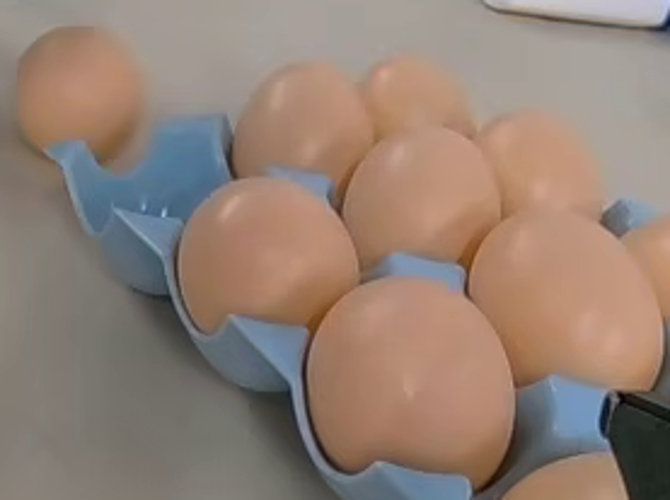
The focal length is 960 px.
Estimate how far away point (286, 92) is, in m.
0.274
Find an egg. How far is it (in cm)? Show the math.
Location: (407, 370)
Opposite edges: (305, 366), (512, 389)
Apparent span = √((512 - 305)² + (389 - 366)²) = 208 px
Physical span ≈ 4.2 cm
Depth = focal length × physical span / apparent span = 960 × 4.2 / 208 = 19.4 cm
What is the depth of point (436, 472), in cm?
18.4
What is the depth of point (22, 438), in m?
0.211
